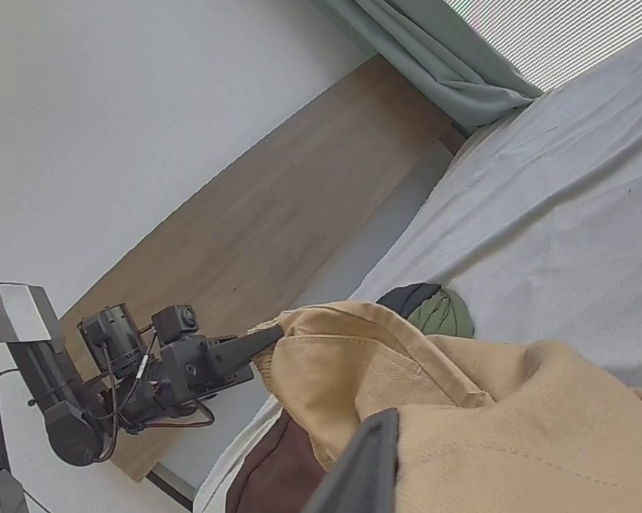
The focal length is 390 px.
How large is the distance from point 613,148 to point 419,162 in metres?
0.868

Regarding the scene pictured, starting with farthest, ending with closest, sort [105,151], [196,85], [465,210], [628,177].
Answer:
[196,85] → [105,151] → [465,210] → [628,177]

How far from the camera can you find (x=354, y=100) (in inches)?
49.34

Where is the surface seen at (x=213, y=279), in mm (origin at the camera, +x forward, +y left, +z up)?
(1015, 276, -60)

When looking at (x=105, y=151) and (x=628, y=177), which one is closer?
(x=628, y=177)

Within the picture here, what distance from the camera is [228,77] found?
119.8cm

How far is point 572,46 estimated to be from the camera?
2.995 ft

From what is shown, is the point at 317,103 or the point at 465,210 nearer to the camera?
the point at 465,210

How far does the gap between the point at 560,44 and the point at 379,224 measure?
2.667 ft

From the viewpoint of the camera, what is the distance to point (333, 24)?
1.376 meters

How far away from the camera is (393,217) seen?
125.1cm

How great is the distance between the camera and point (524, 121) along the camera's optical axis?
0.975 m

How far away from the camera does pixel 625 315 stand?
0.293m

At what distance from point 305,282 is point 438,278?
0.488m

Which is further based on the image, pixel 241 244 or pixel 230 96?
pixel 230 96

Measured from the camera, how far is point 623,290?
0.313 m

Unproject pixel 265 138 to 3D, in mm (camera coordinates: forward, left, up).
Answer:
(1136, 172, 344)

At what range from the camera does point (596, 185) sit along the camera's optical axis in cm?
46.8

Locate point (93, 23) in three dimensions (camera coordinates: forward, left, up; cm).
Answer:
(105.6, 76.0, 70.2)

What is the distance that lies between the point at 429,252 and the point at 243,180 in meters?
0.565

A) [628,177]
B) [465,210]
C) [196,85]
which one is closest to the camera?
[628,177]

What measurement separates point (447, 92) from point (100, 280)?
3.791 feet

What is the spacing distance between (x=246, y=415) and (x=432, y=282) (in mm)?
598
